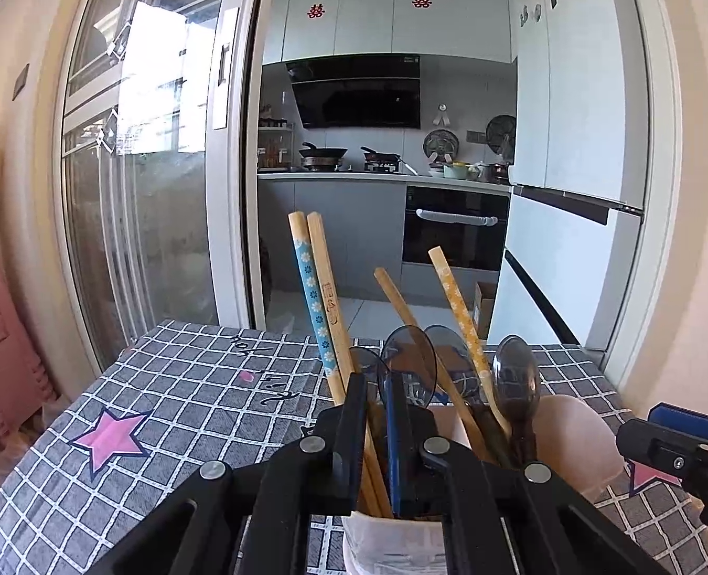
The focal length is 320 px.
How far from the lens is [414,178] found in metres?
1.736

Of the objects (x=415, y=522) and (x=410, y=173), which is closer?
(x=415, y=522)

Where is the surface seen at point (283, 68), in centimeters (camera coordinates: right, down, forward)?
(-53.3, -155.9, 189.7)

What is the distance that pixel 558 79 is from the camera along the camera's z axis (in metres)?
0.600

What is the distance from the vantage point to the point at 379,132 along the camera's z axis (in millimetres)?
2134

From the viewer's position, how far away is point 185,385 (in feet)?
1.223

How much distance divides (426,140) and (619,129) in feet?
6.158

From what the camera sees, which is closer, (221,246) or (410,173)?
(221,246)

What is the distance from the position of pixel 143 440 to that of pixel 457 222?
175.8cm

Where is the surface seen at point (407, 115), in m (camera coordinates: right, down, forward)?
(0.353, -1.205, 2.011)

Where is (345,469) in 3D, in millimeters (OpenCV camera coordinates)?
(-3, 46, 73)

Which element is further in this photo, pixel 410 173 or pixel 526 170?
pixel 410 173

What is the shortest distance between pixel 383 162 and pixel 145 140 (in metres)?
1.683

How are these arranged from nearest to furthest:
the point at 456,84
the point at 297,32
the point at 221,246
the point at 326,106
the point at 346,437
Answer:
the point at 346,437, the point at 221,246, the point at 297,32, the point at 456,84, the point at 326,106

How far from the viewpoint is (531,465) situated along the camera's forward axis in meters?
0.062

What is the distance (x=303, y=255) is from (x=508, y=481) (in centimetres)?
12.6

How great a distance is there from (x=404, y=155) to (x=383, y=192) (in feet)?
1.870

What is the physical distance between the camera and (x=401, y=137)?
6.928ft

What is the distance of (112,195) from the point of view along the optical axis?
0.549 m

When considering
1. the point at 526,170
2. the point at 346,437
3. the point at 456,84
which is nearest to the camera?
the point at 346,437

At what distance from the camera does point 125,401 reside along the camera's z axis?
32.7 cm

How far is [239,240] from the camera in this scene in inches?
19.41

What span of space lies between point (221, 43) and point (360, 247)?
158.6cm
